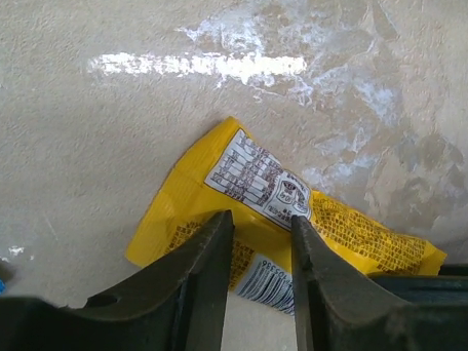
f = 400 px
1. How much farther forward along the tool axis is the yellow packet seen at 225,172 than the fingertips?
0.015 meters
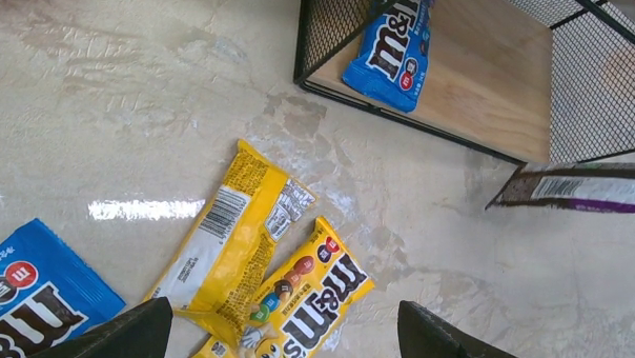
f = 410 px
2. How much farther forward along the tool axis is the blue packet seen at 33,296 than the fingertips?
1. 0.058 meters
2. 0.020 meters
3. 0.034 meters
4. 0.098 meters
3. 0.034 meters
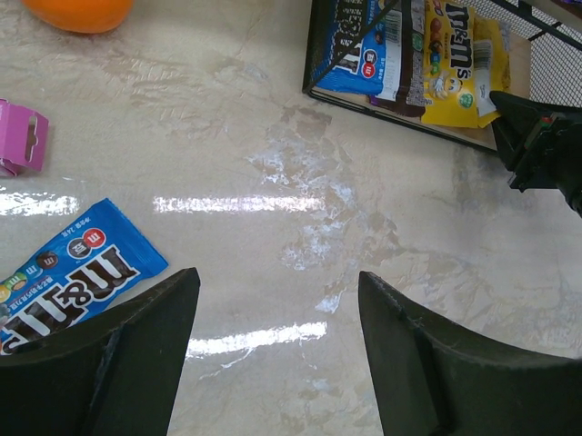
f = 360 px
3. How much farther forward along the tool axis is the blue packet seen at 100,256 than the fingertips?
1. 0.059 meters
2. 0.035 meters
1. 0.059 meters
